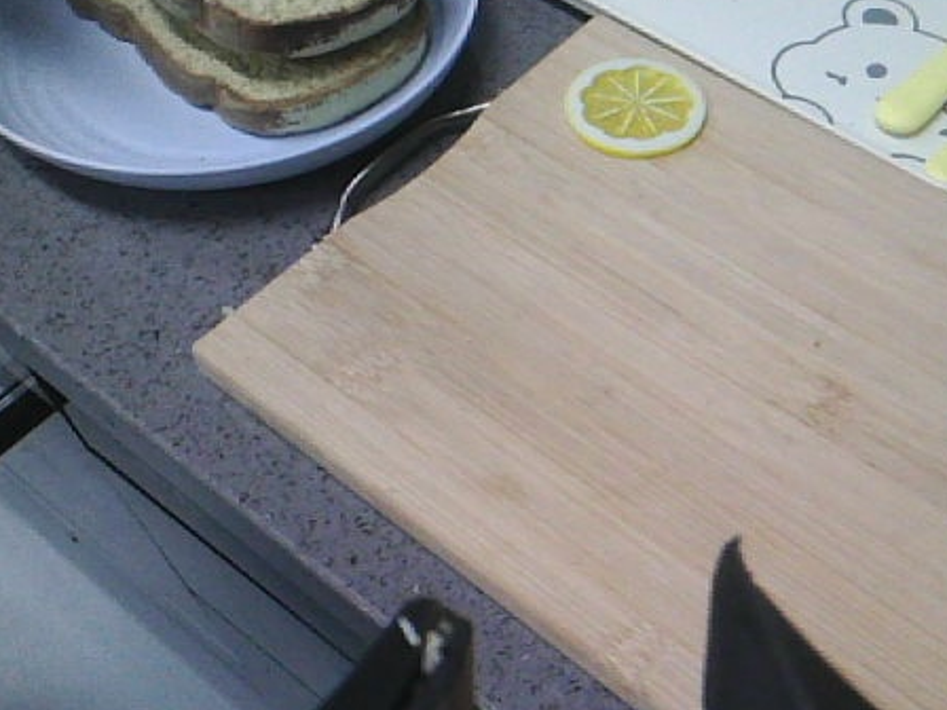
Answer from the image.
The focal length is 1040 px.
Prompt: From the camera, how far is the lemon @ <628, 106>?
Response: Around 43.2 cm

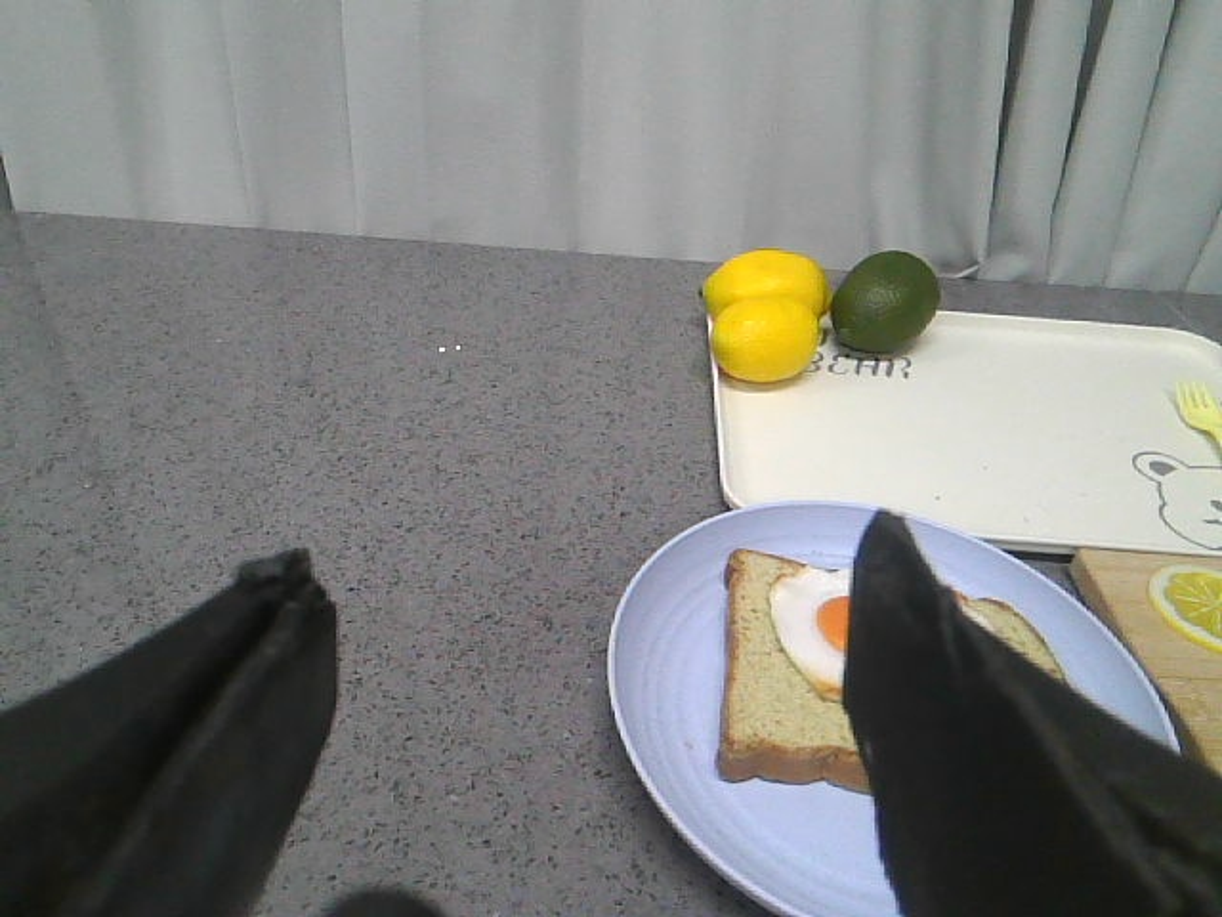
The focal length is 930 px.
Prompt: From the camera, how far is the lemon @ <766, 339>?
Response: Around 59.4 cm

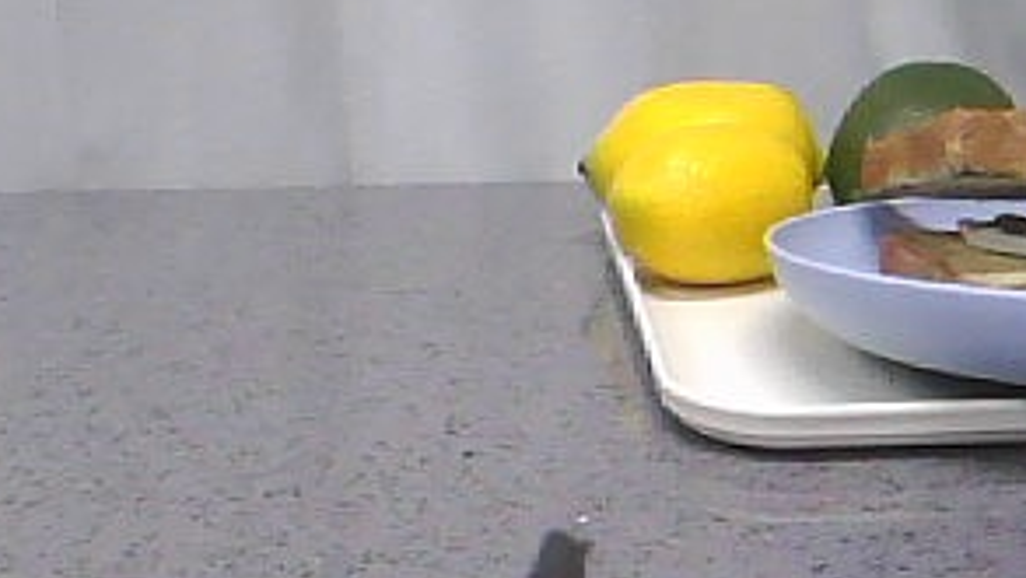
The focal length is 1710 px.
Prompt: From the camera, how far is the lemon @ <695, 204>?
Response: Around 57.6 cm

